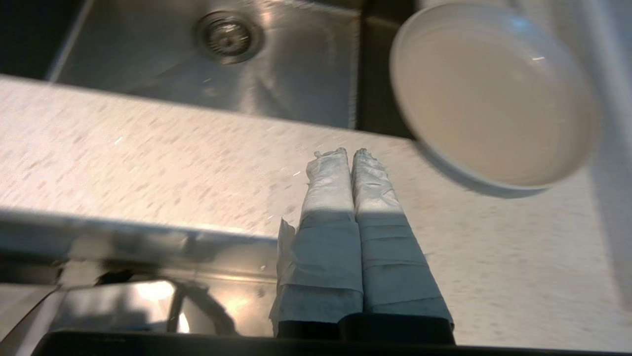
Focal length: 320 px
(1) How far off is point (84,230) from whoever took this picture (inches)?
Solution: About 9.3 in
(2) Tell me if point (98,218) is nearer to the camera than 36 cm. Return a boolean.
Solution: True
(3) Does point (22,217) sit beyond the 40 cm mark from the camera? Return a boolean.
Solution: False
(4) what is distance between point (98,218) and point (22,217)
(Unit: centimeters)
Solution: About 5.5 cm
